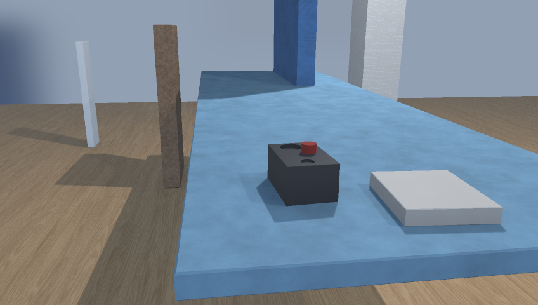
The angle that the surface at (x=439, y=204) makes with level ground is 0 deg.
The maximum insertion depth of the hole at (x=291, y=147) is 0.6 cm.
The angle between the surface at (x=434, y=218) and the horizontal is 90 deg.
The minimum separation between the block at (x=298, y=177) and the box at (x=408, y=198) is 5.9 cm.
